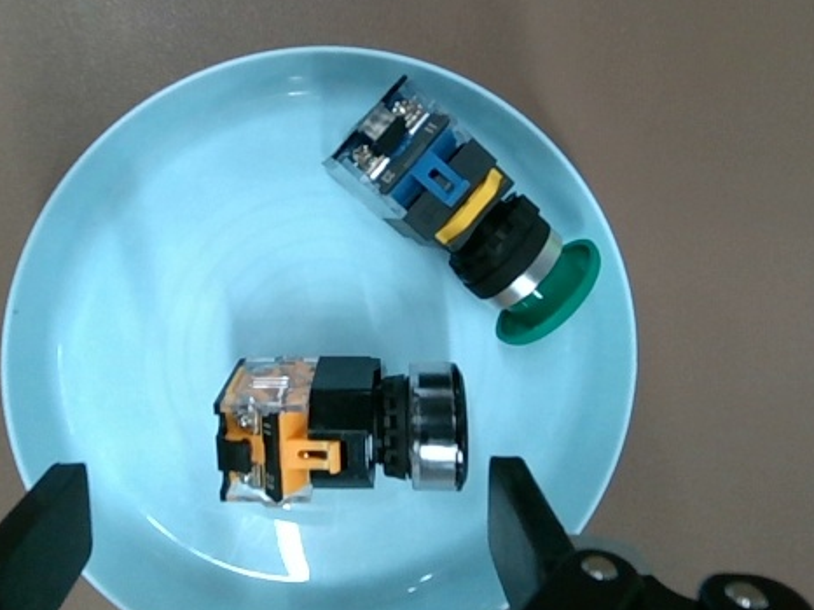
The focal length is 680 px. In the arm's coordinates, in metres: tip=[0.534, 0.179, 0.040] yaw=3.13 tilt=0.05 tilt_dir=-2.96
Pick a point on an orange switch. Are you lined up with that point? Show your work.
Orange switch: pixel (297, 430)
Where the gripper would land: (293, 451)
Offset right in the picture ≈ 0.001 m
Offset up in the picture ≈ 0.005 m
Picture right, in the arm's axes = (cos(yaw), sin(yaw)) = (cos(3.13), sin(3.13)) = (-1.000, 0.012)
Picture up, in the arm's axes = (-sin(yaw), cos(yaw)) = (-0.012, -1.000)
Move = offset right · picture right + offset up · picture up = 0.001 · (-1.000, 0.012) + 0.005 · (-0.012, -1.000) = (-0.001, -0.005) m
New position = tip + move = (0.534, 0.179) + (-0.001, -0.005) = (0.533, 0.174) m
Length of the move = √((-0.001)² + (-0.005)²) = 0.005 m
Lined up (within 0.02 m)? 0.005 < 0.02, so yes
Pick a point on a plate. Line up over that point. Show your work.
Plate: pixel (121, 284)
Where the gripper would land: (293, 451)
Offset right in the picture ≈ -0.052 m
Offset up in the picture ≈ 0.039 m
Picture right, in the arm's axes = (cos(yaw), sin(yaw)) = (cos(3.13), sin(3.13)) = (-1.000, 0.012)
Picture up, in the arm's axes = (-sin(yaw), cos(yaw)) = (-0.012, -1.000)
Move = offset right · picture right + offset up · picture up = -0.052 · (-1.000, 0.012) + 0.039 · (-0.012, -1.000) = (0.052, -0.040) m
New position = tip + move = (0.534, 0.179) + (0.052, -0.040) = (0.586, 0.139) m
Length of the move = √(0.052² + (-0.040)²) = 0.066 m
Already lined up (within 0.02 m)? 0.066 ≥ 0.02, so no
